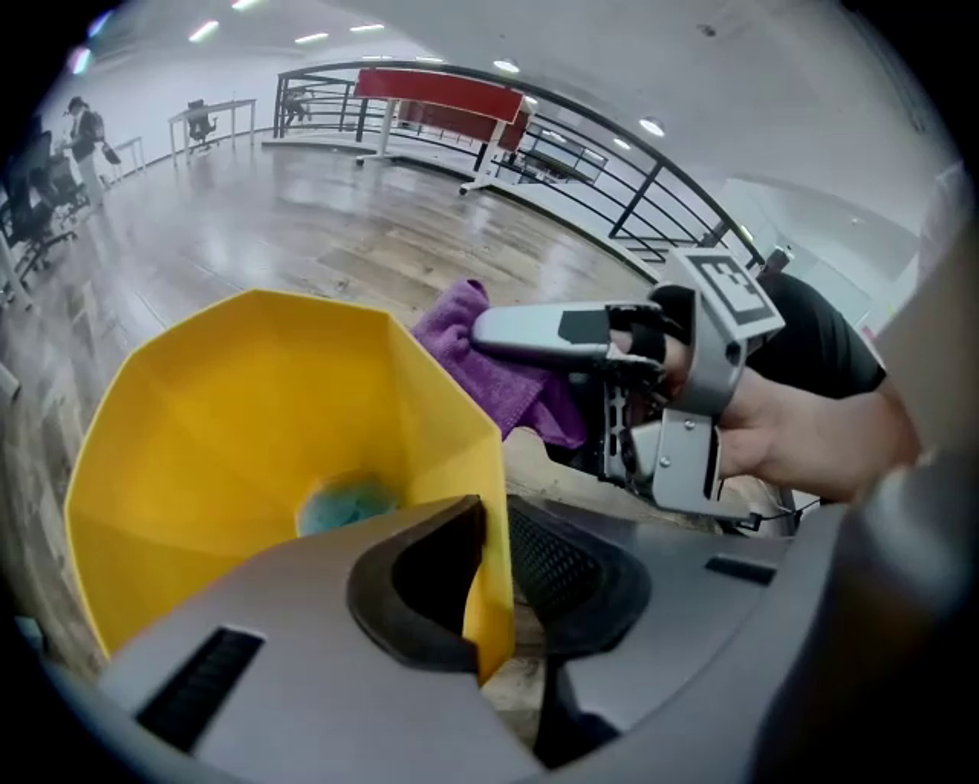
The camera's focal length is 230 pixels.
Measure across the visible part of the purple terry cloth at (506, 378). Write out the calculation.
True span ≈ 12.8 cm
Edges: (438, 299), (566, 447)
Apparent span = sqrt((566 - 438)^2 + (447 - 299)^2) = 196 px
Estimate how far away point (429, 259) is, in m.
0.710
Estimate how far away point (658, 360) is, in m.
0.104
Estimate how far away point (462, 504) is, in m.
0.091
